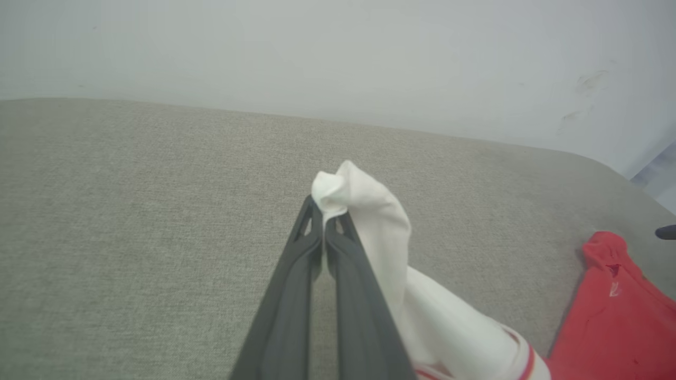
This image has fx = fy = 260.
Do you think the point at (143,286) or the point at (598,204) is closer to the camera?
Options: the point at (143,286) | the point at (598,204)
the point at (143,286)
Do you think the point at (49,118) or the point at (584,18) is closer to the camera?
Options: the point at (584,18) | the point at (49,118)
the point at (49,118)
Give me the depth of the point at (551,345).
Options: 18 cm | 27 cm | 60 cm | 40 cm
18 cm
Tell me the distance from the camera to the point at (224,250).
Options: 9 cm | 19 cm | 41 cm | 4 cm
19 cm
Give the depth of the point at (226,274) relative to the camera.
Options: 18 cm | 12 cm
18 cm
